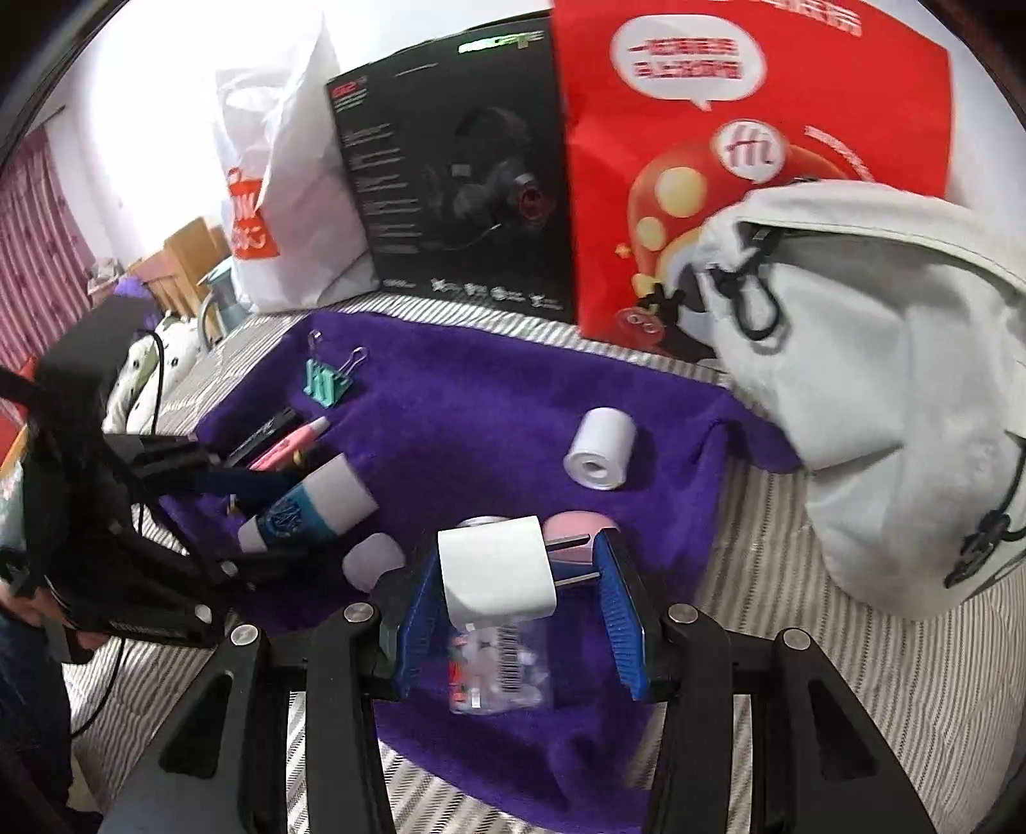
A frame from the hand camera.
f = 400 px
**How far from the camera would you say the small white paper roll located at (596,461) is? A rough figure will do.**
Roughly 18 cm from the viewpoint.

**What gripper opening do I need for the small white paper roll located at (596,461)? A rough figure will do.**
The small white paper roll located at (596,461): about 3 cm.

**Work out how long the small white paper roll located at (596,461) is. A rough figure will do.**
4 cm end to end.

